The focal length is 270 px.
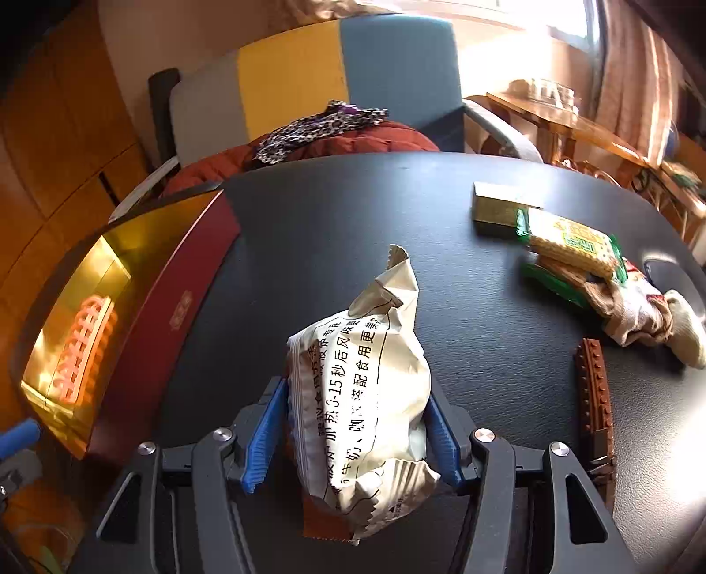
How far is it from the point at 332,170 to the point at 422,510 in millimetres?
390

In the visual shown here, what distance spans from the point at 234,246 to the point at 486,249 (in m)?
0.248

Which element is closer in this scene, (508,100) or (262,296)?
(262,296)

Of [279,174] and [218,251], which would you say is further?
[279,174]

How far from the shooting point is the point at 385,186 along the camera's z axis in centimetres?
29.7

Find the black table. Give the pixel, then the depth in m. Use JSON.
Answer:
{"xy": [353, 212], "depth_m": 0.269}

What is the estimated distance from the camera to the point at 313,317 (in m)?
0.192

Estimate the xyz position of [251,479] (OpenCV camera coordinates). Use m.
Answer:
(-0.029, 0.049, 0.064)

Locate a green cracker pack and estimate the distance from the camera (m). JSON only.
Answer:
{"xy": [569, 241], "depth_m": 0.159}

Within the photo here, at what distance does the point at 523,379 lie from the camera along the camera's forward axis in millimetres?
139

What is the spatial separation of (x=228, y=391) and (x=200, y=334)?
6.2 cm

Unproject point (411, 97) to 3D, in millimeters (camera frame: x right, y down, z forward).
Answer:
(189, -673, 654)

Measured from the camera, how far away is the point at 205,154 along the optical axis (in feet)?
2.764

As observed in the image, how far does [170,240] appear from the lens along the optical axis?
0.296 m

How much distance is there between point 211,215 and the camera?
22.0 cm

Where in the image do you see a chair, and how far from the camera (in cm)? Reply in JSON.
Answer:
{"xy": [309, 80], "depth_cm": 64.4}

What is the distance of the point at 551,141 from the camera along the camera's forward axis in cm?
50.6

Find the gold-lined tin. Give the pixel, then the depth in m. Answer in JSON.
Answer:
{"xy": [146, 331], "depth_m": 0.146}

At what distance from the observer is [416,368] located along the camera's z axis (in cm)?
9.2

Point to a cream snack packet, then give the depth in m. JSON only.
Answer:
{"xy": [366, 375], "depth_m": 0.087}

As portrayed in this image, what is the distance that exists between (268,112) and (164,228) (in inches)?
28.81

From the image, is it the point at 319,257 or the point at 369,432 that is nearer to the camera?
the point at 369,432

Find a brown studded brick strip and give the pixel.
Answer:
(594, 389)
